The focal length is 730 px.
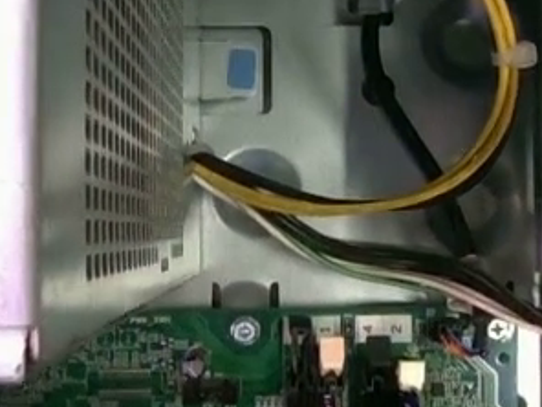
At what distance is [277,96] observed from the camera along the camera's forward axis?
22.2cm

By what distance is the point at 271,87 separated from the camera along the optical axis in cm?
22.3

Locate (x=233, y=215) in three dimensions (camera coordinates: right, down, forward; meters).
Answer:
(-0.011, 0.004, 0.220)

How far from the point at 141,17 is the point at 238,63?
97 mm

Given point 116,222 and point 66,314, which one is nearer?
point 66,314

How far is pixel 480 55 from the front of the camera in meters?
0.222

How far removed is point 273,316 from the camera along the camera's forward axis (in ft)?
0.686

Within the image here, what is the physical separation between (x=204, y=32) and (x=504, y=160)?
0.328 ft

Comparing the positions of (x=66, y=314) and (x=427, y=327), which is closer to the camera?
(x=66, y=314)

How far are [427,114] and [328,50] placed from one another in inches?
1.42

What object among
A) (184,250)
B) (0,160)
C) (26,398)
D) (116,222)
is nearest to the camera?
(0,160)

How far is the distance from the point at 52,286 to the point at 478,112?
175 millimetres

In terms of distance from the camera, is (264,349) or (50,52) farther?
(264,349)

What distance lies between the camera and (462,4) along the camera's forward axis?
22.3cm

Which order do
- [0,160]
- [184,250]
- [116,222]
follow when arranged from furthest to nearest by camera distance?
[184,250] > [116,222] > [0,160]

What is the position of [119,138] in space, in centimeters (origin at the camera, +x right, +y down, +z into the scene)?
(-2.2, -1.0, 10.8)

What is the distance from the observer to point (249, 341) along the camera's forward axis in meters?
0.207

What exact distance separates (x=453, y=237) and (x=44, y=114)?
0.168 m

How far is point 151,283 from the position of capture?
0.437ft

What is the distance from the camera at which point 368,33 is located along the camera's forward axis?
221 mm

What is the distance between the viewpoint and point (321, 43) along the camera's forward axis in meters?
0.223

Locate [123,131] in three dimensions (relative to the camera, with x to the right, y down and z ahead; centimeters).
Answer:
(-2.2, -1.1, 11.1)
